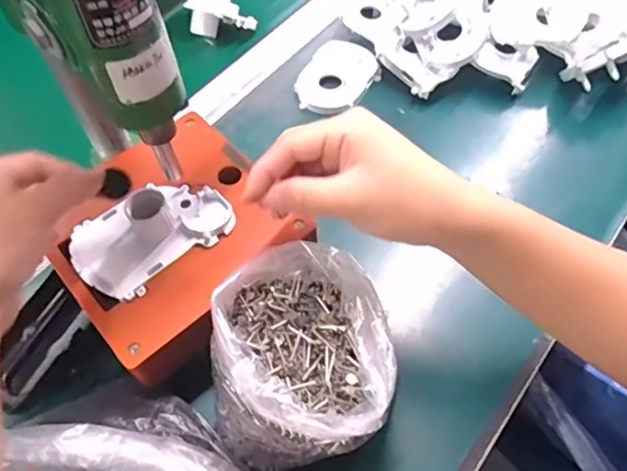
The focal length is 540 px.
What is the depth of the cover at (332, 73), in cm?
53.3
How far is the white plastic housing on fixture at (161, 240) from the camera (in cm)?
35.9
